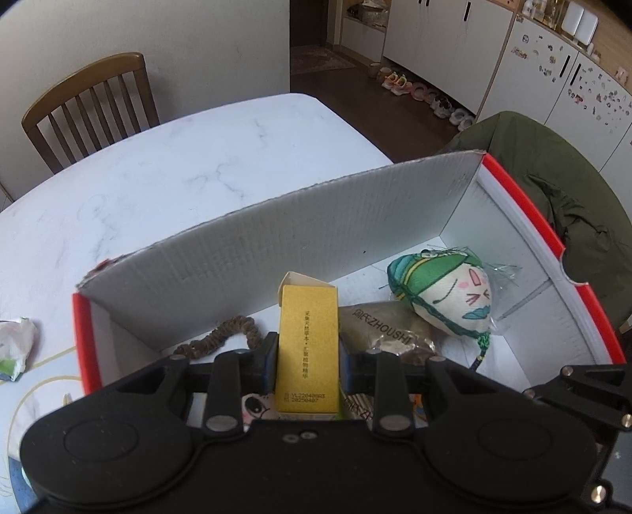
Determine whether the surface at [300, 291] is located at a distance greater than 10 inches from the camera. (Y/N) N
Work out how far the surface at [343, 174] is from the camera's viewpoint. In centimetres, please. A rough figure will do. 31 centimetres
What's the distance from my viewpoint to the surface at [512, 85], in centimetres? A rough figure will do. 111 centimetres
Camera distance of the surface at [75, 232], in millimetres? 261 millimetres
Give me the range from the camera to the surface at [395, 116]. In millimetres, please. 1682 millimetres
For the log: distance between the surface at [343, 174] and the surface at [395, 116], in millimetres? 1720 millimetres
